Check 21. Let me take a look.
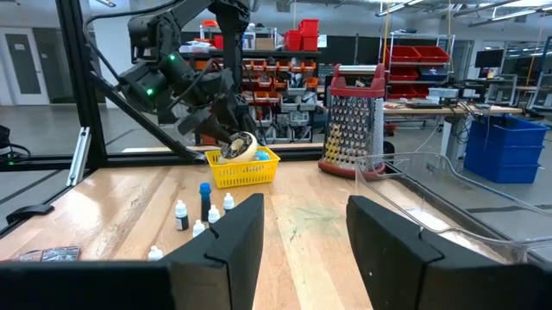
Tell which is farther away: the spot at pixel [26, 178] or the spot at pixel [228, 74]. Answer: The spot at pixel [26, 178].
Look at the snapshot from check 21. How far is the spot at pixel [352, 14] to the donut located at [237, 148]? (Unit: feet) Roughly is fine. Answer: 15 feet.
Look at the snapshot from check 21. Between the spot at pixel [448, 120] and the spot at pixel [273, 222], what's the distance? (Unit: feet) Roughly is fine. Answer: 10 feet.
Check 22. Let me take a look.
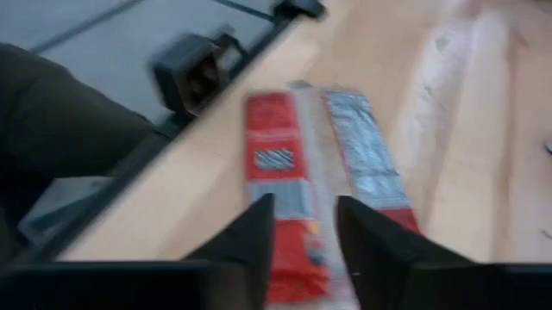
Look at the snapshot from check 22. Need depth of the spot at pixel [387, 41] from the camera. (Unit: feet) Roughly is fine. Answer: 1 foot.
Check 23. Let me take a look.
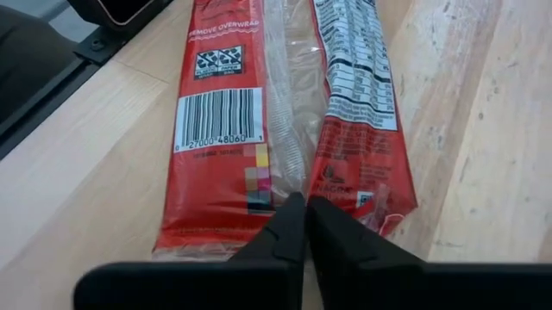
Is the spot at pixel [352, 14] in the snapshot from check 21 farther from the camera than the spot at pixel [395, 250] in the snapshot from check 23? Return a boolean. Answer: True
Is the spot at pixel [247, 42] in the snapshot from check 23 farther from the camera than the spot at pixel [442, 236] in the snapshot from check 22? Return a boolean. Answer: False
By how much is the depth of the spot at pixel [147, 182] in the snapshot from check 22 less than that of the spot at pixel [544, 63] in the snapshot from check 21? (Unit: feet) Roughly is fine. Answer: 11 feet.
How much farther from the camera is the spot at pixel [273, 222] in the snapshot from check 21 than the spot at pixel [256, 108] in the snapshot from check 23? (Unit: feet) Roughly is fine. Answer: 1 foot.
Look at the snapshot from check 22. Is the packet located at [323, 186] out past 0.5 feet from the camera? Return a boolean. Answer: True
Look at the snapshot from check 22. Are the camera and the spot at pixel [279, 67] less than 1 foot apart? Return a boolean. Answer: True
